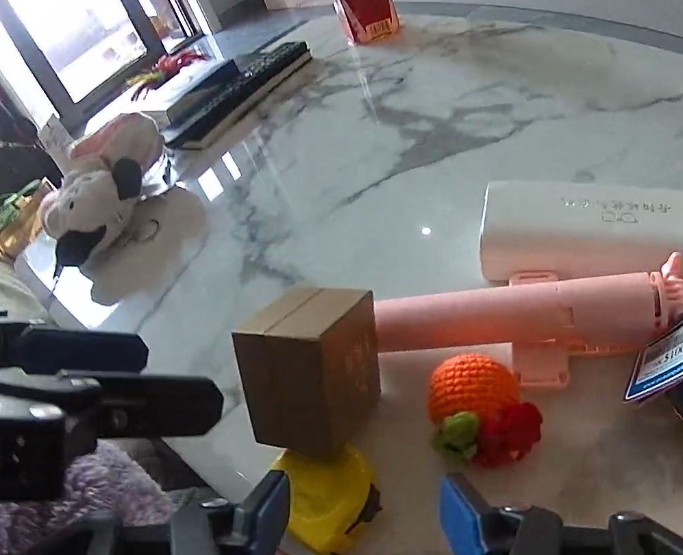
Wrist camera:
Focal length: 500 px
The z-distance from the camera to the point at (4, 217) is 0.82 metres.
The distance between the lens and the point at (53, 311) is 0.43 metres.
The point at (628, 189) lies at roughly 0.27 metres from the camera.
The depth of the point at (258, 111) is 0.55 metres.
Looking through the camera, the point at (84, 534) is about 0.07 metres away.
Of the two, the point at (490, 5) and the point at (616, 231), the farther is the point at (490, 5).
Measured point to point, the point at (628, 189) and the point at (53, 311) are 0.48 metres apart.
